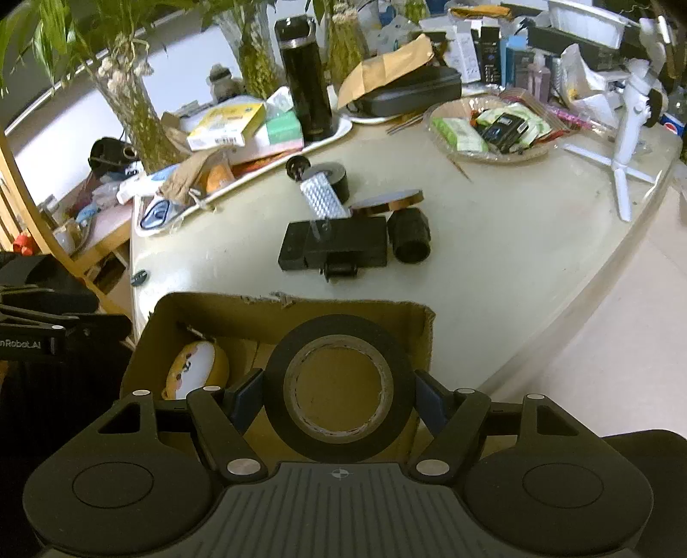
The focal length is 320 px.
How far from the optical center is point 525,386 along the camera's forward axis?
256 mm

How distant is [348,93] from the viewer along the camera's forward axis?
1.606ft

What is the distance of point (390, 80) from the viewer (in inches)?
17.32

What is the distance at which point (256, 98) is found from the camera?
518 millimetres

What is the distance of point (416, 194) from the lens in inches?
12.94

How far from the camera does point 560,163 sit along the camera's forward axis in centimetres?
39.9

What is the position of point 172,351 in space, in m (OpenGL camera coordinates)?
(-0.158, -0.051, -0.271)

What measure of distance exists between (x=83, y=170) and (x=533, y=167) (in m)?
1.29

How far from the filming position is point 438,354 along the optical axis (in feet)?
0.88

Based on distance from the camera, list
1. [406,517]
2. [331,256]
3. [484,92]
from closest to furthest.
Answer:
[406,517] → [331,256] → [484,92]

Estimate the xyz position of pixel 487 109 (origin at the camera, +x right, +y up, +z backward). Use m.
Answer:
(0.264, 0.338, -0.462)

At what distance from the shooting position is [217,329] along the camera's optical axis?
295mm

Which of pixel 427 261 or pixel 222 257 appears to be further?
pixel 222 257

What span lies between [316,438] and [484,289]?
24.4 cm

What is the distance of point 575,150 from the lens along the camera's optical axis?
1.317 feet

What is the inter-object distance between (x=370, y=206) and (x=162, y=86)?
3.233 ft

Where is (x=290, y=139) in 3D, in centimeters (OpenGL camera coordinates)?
(-8.4, 26.7, -49.1)

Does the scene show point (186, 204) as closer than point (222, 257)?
No

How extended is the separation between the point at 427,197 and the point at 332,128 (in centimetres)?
25.6

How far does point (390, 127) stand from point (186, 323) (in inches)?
19.12

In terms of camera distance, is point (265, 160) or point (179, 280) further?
point (265, 160)

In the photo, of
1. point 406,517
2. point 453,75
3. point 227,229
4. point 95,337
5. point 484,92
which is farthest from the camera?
point 484,92

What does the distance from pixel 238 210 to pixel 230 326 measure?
23.4cm
